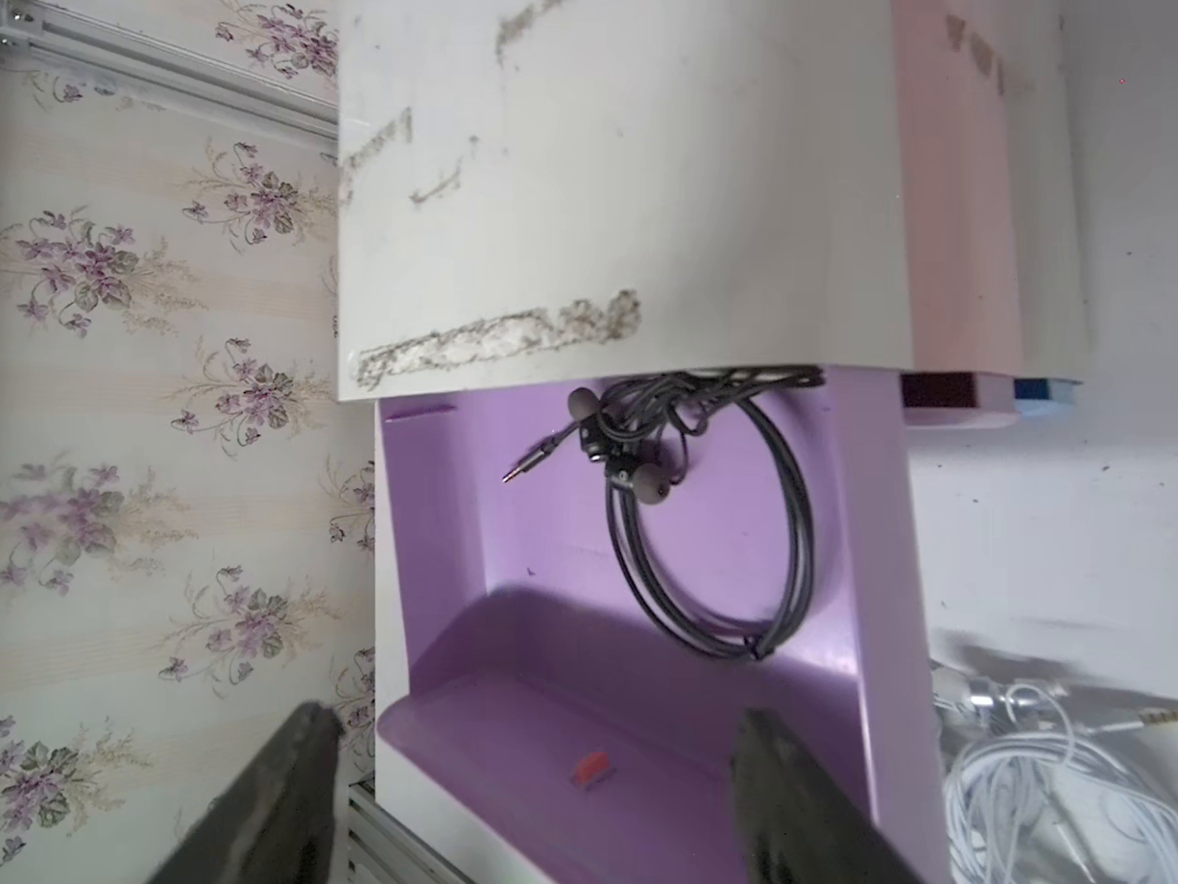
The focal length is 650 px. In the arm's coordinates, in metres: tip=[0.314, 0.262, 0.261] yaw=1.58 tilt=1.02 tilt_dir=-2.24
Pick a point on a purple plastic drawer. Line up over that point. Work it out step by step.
Purple plastic drawer: at (544, 674)
Going straight down, the gripper lands at: (1045, 560)
Offset right in the picture ≈ -0.130 m
Offset up in the picture ≈ -0.046 m
Picture right, in the arm's axes = (cos(yaw), sin(yaw)) = (cos(1.58), sin(1.58)) = (-0.009, 1.000)
Picture up, in the arm's axes = (-sin(yaw), cos(yaw)) = (-1.000, -0.009)
Move = offset right × picture right + offset up × picture up = -0.130 × (-0.009, 1.000) + (-0.046) × (-1.000, -0.009) = (0.047, -0.130) m
Target = tip + move = (0.314, 0.262) + (0.047, -0.130) = (0.361, 0.132) m
Distance to move = √(0.047² + (-0.130)²) = 0.138 m
Lined up already (within 0.02 m)? 0.138 ≥ 0.02, so no
